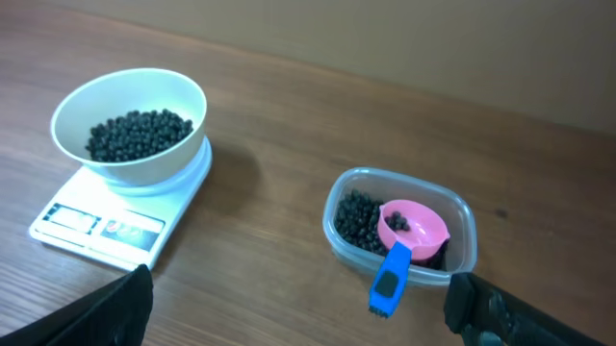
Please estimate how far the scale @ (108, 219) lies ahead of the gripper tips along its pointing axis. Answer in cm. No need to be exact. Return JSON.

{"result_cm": 24}

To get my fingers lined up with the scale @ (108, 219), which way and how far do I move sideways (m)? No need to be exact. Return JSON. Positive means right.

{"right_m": -0.23}

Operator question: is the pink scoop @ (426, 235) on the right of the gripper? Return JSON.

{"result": true}

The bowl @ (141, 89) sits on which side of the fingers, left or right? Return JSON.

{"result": "left"}

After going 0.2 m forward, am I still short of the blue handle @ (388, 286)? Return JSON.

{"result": false}

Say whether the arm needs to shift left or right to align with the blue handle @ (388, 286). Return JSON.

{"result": "right"}

